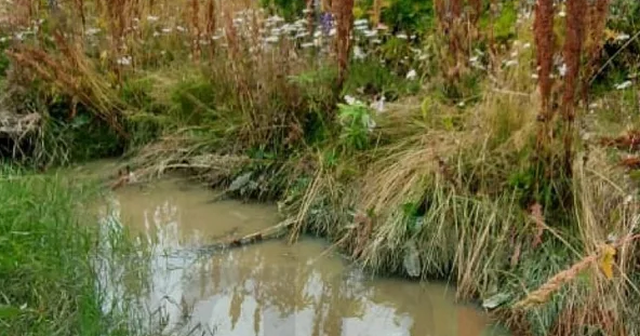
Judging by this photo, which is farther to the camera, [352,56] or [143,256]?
[352,56]

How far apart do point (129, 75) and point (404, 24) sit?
1.87 m

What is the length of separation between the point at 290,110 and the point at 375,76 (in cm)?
55

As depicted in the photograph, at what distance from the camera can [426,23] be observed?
478 centimetres

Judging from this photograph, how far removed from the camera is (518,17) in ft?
14.5

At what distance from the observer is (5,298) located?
8.71 feet

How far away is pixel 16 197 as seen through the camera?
352 centimetres

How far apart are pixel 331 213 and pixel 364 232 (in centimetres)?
33

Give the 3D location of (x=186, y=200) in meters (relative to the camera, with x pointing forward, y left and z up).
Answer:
(4.35, 0.78, -0.19)

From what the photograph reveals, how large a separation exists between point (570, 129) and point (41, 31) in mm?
3702

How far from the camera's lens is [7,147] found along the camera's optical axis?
15.1ft

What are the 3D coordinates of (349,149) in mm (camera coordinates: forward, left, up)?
(4091, -153, 98)

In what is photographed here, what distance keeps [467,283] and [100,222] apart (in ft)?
5.94

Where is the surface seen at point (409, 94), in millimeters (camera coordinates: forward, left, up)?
(4315, -495, 413)

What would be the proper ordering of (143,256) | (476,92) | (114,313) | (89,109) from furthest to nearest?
(89,109) → (476,92) → (143,256) → (114,313)

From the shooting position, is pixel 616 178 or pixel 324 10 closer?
pixel 616 178

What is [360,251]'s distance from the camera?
3.60 m

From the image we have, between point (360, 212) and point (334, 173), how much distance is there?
42 cm

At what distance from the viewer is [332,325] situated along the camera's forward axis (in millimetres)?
3142

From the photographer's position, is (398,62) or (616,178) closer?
(616,178)

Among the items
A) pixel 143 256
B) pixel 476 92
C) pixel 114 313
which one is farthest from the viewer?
pixel 476 92

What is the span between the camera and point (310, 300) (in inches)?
131

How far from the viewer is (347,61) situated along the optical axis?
439 centimetres
